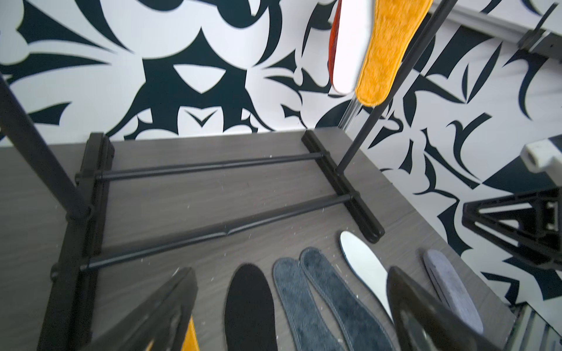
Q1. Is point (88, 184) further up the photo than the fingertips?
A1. Yes.

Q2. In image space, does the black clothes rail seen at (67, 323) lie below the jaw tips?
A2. Yes.

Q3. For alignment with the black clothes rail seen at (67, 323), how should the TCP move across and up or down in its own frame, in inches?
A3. Go 10 in left and 6 in down.

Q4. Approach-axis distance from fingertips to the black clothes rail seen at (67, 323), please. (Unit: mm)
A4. 64 mm forward.

